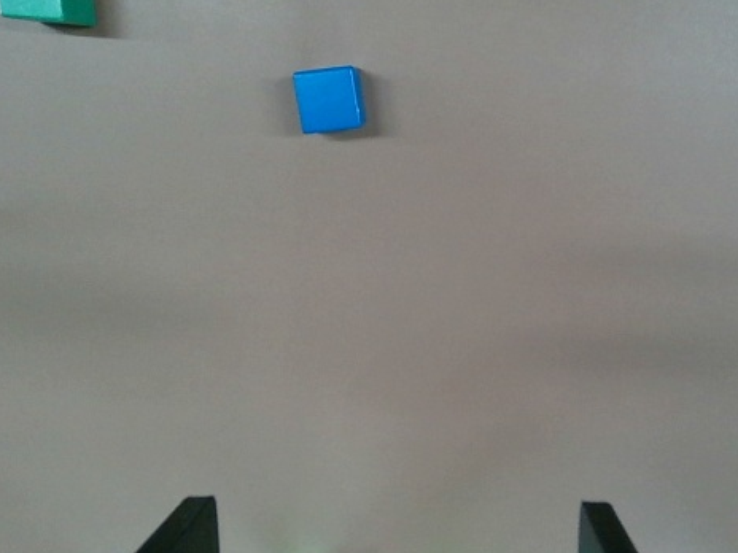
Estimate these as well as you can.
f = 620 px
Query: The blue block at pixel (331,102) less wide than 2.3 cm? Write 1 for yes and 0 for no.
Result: 0
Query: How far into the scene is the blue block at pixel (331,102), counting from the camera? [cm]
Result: 50.4
